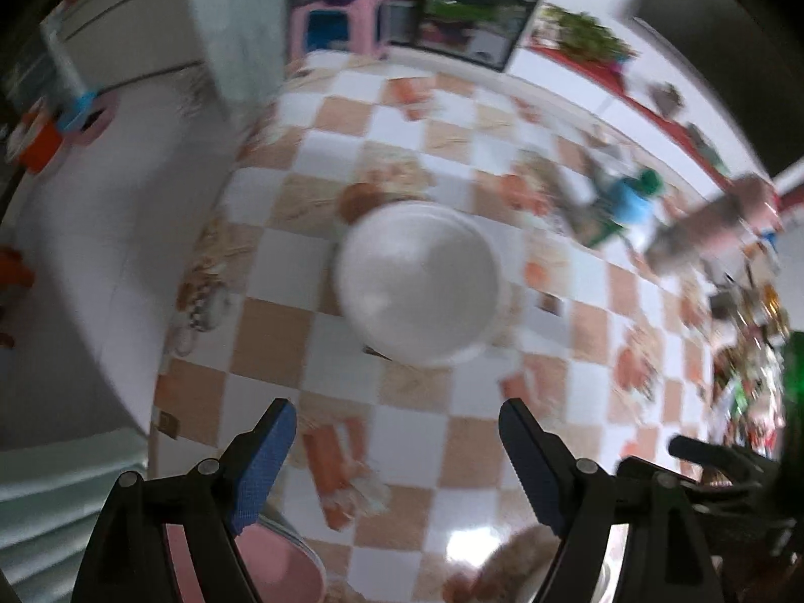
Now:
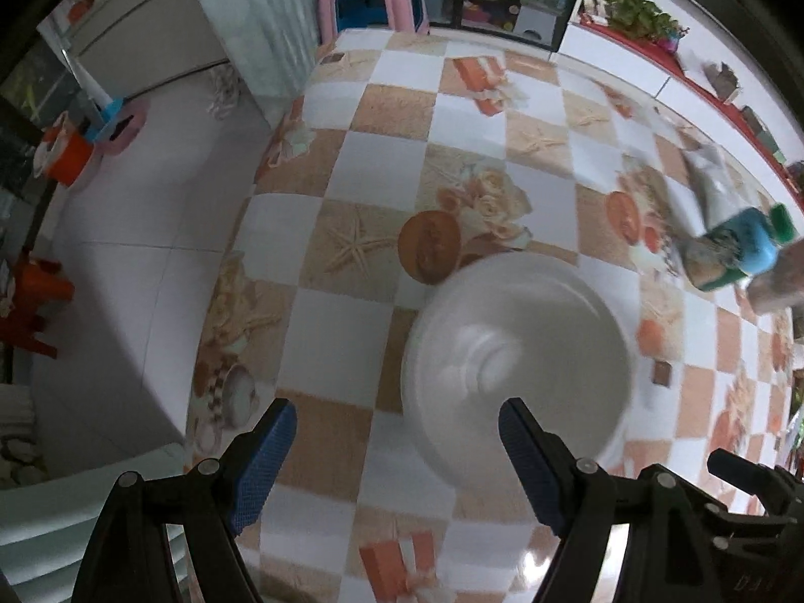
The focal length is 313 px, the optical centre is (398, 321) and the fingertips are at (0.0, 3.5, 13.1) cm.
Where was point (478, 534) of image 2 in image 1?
[402, 421]
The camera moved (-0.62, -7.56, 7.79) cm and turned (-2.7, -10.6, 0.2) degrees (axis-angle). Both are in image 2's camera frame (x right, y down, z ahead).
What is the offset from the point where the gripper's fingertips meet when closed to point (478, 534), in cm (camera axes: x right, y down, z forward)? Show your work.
In image 1: (402, 421)
Lens distortion: too large to triangulate
Estimated depth: about 17.5 cm
Right of the camera: about 5.6 cm
Down from the camera: about 14.8 cm
Offset = (right, down, depth) - fingertips = (5.6, 14.8, 17.5) - (0.0, 3.5, 13.1) = (5.6, 11.3, 4.4) cm
Would closing now pinch that exact spot? no
